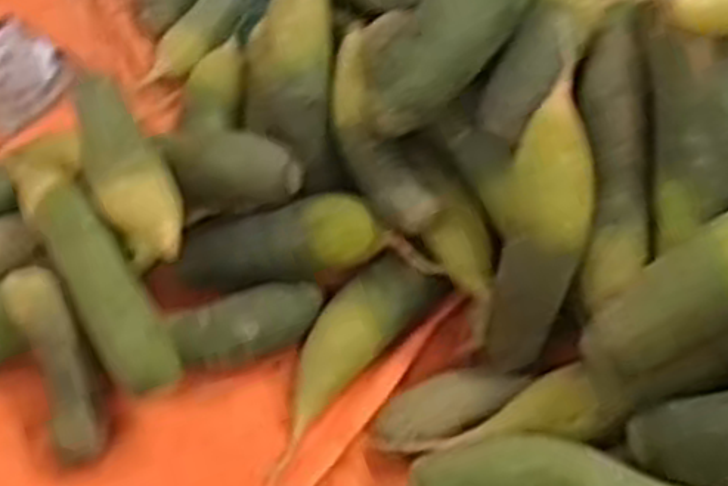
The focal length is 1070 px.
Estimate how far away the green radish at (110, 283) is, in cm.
82.2
